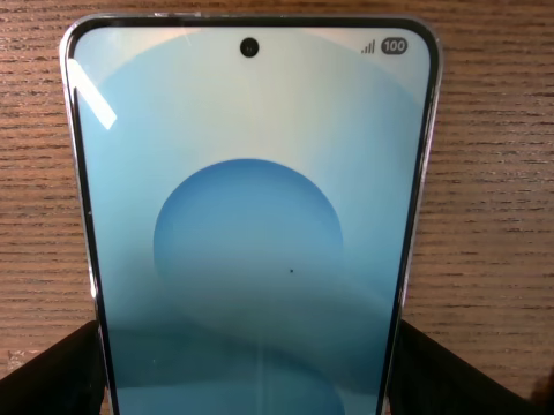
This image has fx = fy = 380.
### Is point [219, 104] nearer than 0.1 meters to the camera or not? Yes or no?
yes

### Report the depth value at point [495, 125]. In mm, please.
roughly 87 millimeters

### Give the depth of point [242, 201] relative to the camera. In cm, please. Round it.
roughly 8 centimeters

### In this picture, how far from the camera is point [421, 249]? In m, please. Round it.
roughly 0.09 meters

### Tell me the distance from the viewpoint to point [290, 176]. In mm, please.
roughly 77 millimeters

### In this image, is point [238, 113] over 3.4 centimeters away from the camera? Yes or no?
yes

